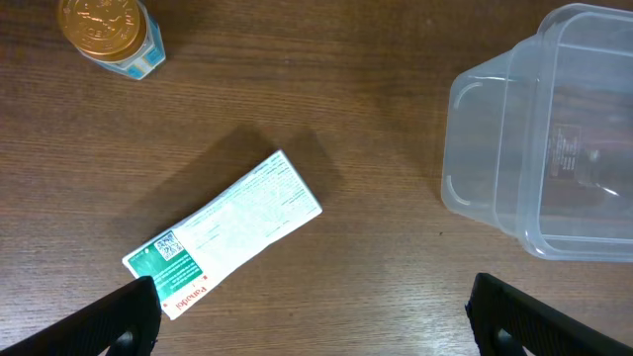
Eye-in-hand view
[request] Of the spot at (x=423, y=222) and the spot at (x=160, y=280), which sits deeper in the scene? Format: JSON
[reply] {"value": "spot at (x=423, y=222)"}
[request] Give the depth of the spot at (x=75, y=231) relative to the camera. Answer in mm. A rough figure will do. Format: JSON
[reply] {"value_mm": 213}
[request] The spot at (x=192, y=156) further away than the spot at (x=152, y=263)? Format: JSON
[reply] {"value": true}
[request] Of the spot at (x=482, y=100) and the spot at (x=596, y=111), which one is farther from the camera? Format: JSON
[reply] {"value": "spot at (x=596, y=111)"}
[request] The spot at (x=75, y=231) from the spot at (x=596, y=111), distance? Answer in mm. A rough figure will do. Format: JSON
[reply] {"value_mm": 434}
